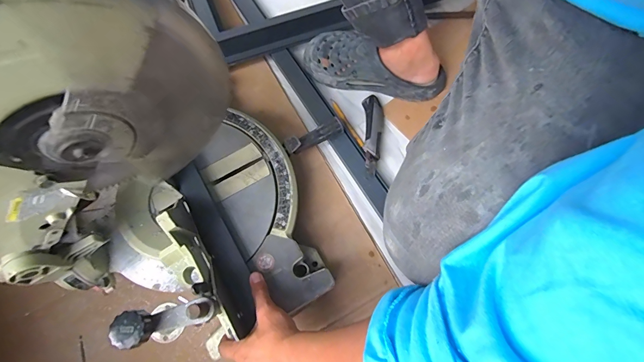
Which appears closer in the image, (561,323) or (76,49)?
(561,323)

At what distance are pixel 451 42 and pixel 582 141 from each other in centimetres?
55.5

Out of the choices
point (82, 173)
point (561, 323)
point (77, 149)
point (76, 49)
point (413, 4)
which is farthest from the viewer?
point (413, 4)

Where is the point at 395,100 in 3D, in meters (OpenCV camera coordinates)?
(0.145, -0.159, 0.671)

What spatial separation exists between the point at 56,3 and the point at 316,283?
1.356 ft

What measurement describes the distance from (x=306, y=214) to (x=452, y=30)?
0.498 meters

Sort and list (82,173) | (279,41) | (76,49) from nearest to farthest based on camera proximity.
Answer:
1. (76,49)
2. (82,173)
3. (279,41)

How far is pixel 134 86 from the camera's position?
26.8cm

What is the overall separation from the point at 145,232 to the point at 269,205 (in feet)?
0.611

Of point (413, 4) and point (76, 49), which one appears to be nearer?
point (76, 49)

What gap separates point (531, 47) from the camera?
0.286 m

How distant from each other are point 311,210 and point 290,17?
373 millimetres

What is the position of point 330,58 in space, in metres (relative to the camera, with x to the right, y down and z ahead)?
(0.016, -0.232, 0.647)

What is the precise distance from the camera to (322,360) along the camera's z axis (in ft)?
1.014

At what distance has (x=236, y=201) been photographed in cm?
53.3

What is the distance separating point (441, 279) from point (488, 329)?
0.047 meters

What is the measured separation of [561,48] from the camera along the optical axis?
0.898ft

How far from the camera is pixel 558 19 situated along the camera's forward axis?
28.3 cm

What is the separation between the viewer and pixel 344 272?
22.56 inches

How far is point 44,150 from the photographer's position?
0.893ft

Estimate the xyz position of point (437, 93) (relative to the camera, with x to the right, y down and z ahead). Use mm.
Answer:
(225, -170, 662)

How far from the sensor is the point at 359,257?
579 millimetres

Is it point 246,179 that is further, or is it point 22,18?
point 246,179
